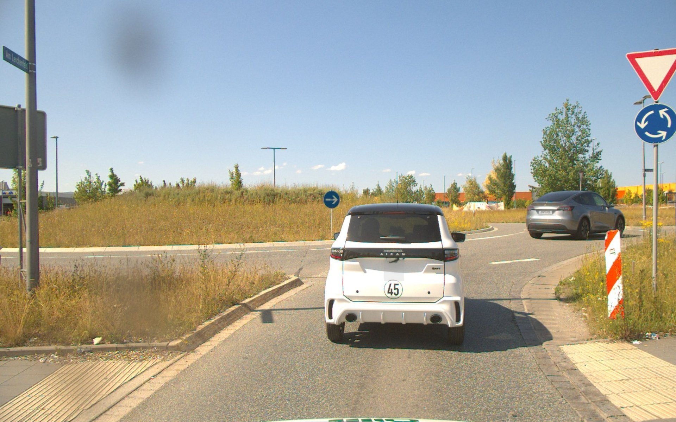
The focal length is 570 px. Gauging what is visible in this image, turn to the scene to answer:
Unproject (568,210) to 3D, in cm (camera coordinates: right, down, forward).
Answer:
(735, 9, 1858)

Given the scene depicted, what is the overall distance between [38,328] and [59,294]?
4.28 feet

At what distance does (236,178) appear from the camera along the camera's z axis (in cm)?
2794

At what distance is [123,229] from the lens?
58.1ft

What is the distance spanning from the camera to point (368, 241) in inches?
236

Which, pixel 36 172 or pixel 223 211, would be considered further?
pixel 223 211

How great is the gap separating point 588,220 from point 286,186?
515 inches

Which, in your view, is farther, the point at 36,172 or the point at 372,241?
the point at 36,172

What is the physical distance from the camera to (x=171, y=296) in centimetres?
744

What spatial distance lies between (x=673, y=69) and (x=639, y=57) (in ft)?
1.66

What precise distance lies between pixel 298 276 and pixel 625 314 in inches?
219

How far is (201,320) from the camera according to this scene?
6.69 m

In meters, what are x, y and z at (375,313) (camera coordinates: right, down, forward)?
(0.33, 1.05, 5.92)

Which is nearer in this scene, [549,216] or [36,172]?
[36,172]

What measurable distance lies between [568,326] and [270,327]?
11.9 ft

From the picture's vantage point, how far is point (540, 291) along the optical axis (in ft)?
30.1

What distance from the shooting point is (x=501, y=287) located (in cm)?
953

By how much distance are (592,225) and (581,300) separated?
12538 millimetres

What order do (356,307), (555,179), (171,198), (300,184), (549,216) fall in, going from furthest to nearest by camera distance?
(555,179), (300,184), (171,198), (549,216), (356,307)

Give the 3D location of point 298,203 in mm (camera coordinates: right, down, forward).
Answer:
(-1990, -155, 25041)

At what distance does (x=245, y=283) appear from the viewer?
29.3 feet

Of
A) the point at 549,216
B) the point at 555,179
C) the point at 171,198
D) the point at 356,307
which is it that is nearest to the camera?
the point at 356,307

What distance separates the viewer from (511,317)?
748 centimetres
